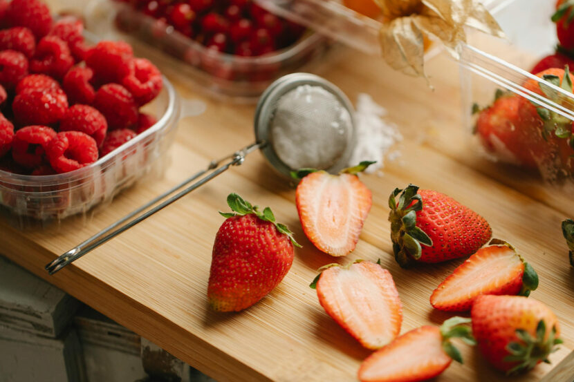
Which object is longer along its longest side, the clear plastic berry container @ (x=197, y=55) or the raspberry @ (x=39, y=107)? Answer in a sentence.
Regardless of how they appear in the image, the bigger of the clear plastic berry container @ (x=197, y=55) and the raspberry @ (x=39, y=107) is the clear plastic berry container.
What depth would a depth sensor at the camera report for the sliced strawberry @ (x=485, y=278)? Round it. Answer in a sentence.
The camera sees the sliced strawberry @ (x=485, y=278) at a depth of 43 cm.
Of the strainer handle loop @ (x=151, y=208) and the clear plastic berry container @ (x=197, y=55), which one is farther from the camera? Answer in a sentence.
Of the clear plastic berry container @ (x=197, y=55) and the strainer handle loop @ (x=151, y=208), the one with the larger depth is the clear plastic berry container.
